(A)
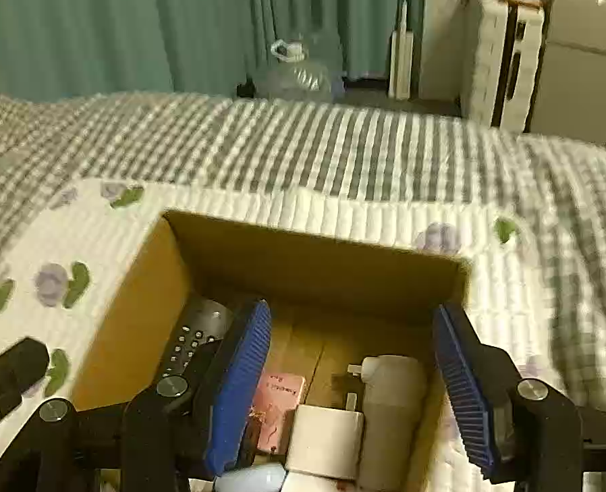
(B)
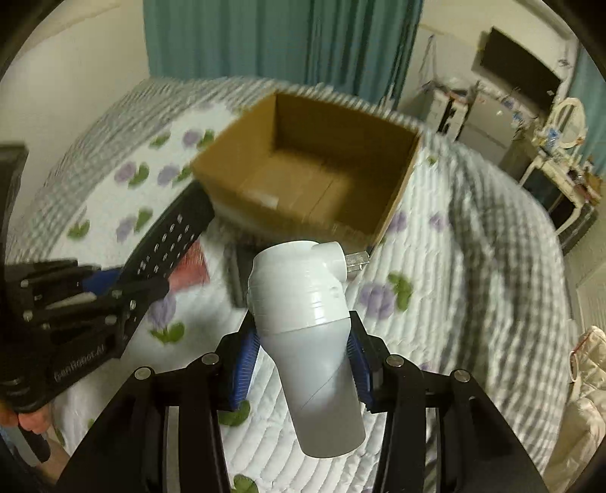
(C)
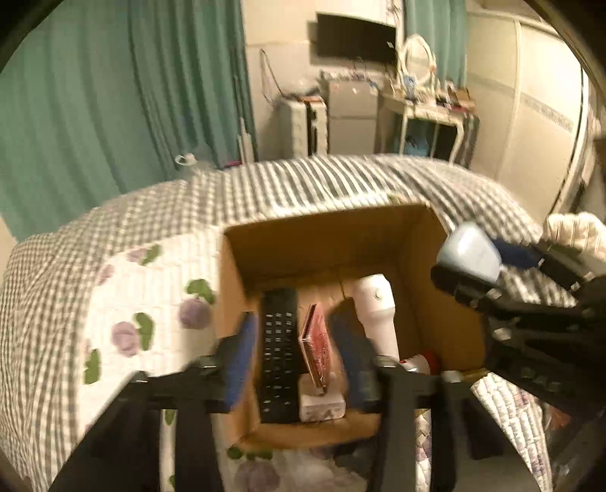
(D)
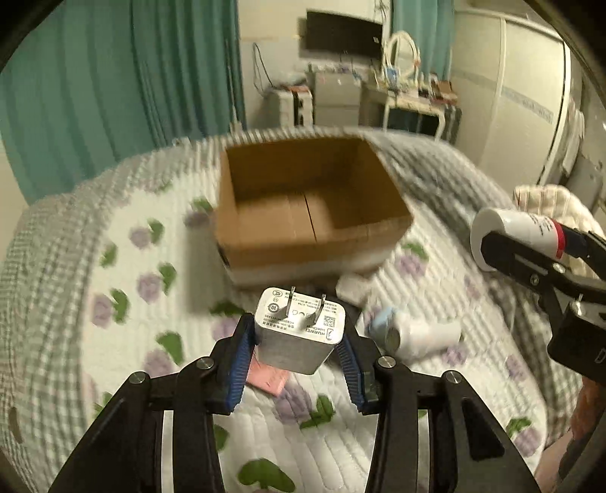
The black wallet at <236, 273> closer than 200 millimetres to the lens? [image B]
No
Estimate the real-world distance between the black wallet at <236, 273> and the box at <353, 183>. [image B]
~219 millimetres
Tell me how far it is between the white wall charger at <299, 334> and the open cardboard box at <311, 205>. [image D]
~321 millimetres
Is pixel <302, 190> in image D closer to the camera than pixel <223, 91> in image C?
Yes
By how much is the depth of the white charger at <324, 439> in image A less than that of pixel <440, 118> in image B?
961 millimetres
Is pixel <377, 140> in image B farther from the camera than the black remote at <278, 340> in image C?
Yes
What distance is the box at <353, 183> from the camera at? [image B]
~341 millimetres
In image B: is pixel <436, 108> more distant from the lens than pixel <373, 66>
No
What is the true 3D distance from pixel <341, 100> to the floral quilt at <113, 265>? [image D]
~1930 millimetres
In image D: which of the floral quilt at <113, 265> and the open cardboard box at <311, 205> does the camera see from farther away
The open cardboard box
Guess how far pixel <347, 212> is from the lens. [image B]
~320 millimetres
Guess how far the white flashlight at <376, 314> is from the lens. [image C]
~221 millimetres
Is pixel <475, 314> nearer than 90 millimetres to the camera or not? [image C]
No
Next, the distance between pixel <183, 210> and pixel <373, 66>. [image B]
~2234 millimetres
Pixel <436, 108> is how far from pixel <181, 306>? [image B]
~1790 millimetres
